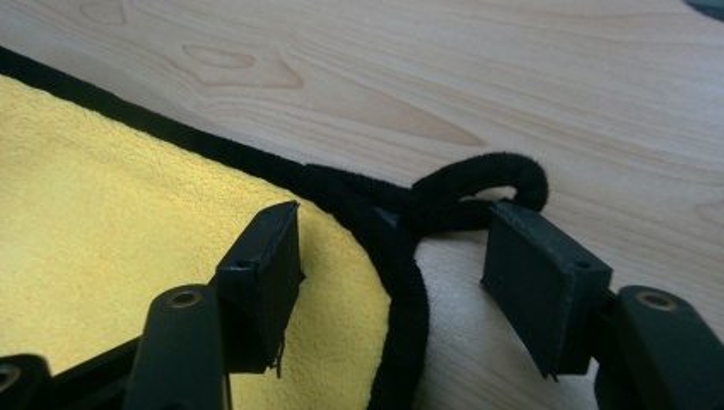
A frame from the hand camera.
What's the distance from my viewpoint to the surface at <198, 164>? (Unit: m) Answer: around 0.113 m
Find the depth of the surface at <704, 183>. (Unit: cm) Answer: around 11.1 cm
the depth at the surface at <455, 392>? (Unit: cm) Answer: around 9.9 cm
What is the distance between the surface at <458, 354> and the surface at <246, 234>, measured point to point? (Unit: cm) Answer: around 6.7 cm
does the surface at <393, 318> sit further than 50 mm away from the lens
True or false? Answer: true
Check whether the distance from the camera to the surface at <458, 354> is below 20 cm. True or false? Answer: true
